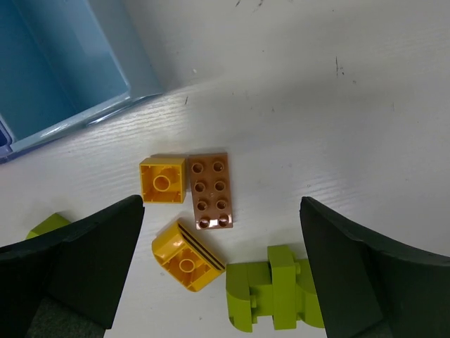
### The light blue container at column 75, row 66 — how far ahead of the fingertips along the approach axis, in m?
0.105 metres

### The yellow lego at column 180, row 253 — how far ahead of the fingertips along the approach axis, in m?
0.011 metres

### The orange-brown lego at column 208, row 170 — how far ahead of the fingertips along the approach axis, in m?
0.057 metres

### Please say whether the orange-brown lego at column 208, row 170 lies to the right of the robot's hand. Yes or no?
No

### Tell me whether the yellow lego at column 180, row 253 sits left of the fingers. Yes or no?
Yes

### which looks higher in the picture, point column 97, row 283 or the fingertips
The fingertips

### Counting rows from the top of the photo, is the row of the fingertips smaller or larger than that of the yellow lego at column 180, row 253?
Smaller

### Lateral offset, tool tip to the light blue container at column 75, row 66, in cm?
Left 11.0 centimetres

